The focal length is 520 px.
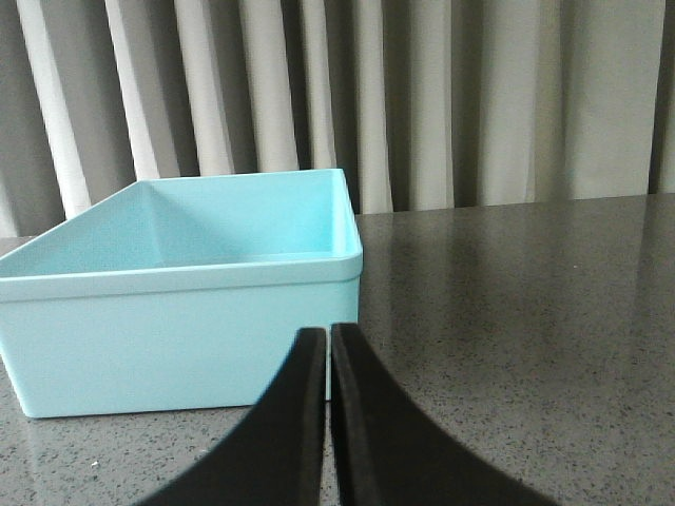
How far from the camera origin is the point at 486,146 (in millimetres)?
740

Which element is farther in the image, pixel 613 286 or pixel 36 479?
pixel 613 286

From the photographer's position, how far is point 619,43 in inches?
27.15

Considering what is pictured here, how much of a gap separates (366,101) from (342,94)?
41mm

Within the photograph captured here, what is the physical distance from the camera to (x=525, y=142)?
0.726m

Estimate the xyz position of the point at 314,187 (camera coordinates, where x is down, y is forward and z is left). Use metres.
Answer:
(-0.049, 0.590, 0.027)

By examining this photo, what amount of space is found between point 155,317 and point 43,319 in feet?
0.209

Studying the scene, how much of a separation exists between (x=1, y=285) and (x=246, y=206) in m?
0.319

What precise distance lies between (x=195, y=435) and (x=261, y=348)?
6.3 centimetres

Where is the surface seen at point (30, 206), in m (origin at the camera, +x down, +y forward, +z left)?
(-0.036, 0.785, 0.464)

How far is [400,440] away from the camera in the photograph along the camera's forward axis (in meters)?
0.071

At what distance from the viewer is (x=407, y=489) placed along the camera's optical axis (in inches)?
2.37

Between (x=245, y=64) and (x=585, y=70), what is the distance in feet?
1.546

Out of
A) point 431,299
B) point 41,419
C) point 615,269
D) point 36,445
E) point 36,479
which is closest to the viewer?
point 36,479

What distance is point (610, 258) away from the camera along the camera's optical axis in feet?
1.764

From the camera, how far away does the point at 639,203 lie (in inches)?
28.27

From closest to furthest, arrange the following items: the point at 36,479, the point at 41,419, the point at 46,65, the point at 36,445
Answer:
the point at 36,479 → the point at 36,445 → the point at 41,419 → the point at 46,65

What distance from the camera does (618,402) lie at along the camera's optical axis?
1.052 feet

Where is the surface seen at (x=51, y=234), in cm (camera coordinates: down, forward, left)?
(0.3, 37.5, 20.7)

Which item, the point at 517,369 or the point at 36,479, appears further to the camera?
the point at 517,369

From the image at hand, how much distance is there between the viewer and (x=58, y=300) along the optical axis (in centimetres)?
30.0

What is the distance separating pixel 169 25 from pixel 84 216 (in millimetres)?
401
